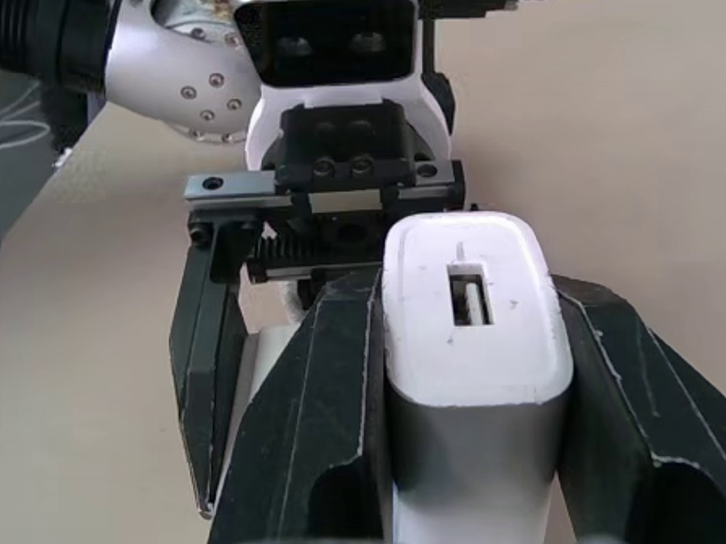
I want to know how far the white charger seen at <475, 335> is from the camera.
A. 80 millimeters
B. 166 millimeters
A.
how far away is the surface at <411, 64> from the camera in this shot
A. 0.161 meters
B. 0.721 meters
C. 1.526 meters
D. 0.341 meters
A.
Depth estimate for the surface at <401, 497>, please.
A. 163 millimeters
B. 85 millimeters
B.
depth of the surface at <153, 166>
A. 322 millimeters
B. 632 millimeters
A.
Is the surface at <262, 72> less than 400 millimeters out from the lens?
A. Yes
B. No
A.
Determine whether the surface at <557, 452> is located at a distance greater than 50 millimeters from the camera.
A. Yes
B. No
A.
